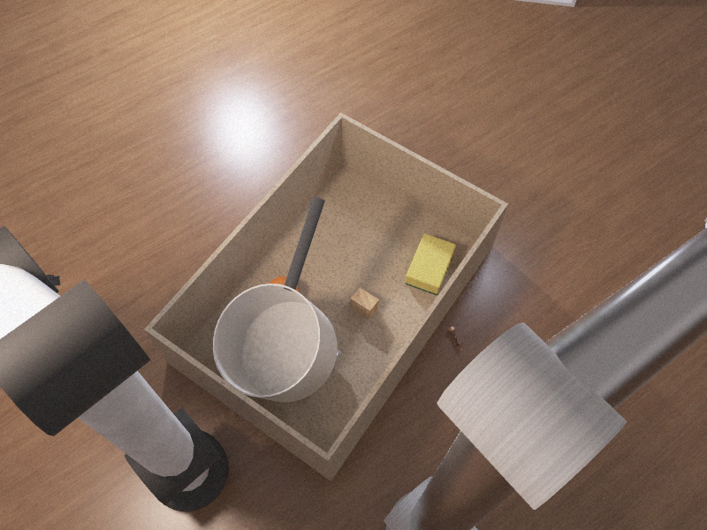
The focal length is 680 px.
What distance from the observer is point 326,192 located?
5.056ft

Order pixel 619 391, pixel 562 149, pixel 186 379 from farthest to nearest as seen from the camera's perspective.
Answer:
pixel 562 149
pixel 186 379
pixel 619 391

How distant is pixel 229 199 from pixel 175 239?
0.497ft

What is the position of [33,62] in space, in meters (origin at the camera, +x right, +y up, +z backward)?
(-0.811, 0.514, -1.728)

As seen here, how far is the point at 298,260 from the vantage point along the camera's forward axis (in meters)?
1.206

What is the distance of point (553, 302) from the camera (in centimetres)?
141.7

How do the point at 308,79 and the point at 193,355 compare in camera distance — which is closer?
the point at 193,355

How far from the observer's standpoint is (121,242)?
1.482m

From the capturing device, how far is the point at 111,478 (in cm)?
124.8

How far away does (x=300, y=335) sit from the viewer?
1292mm

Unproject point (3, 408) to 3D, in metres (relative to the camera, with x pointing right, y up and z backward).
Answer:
(-0.670, -0.275, -1.308)

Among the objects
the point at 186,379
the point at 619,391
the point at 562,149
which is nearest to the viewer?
the point at 619,391

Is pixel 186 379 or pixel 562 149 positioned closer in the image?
pixel 186 379

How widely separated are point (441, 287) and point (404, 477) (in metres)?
0.397

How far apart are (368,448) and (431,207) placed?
53.3cm

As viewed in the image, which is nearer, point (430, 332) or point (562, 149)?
point (430, 332)

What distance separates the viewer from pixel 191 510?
1.207m

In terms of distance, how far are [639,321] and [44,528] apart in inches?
42.49

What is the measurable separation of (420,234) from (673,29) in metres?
0.935

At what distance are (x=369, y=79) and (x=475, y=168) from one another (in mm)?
361

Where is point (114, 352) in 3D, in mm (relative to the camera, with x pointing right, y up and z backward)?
(-231, -84, -660)

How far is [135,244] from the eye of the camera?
1.480 meters

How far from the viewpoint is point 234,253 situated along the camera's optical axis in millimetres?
1332
